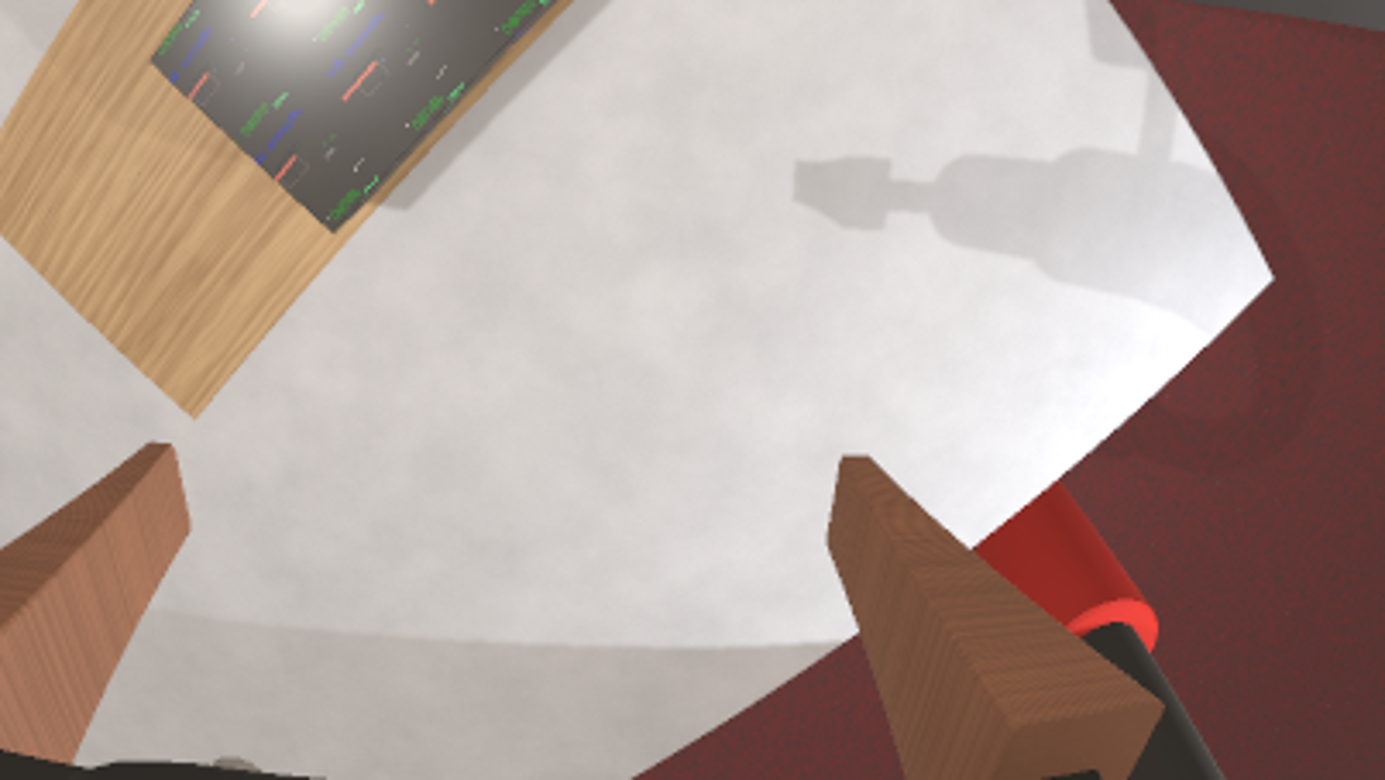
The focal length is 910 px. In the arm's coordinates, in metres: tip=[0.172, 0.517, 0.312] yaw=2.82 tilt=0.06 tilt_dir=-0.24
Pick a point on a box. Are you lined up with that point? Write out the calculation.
Box: pixel (359, 12)
Where the gripper would land: (589, 136)
Gap right in the picture: about -0.094 m
Gap up in the picture: about 0.064 m
Picture right, in the arm's axes = (cos(yaw), sin(yaw)) = (cos(2.82), sin(2.82)) = (-0.949, 0.316)
Picture up, in the arm's axes = (-sin(yaw), cos(yaw)) = (-0.316, -0.949)
Move = gap right * picture right + gap up * picture up = -0.094 * (-0.949, 0.316) + 0.064 * (-0.316, -0.949) = (0.069, -0.090) m
Target = tip + move = (0.172, 0.517) + (0.069, -0.090) = (0.241, 0.427) m
Length of the move = sqrt(0.069^2 + (-0.090)^2) = 0.113 m
Lined up (within 0.02 m)? 0.113 >= 0.02, so no
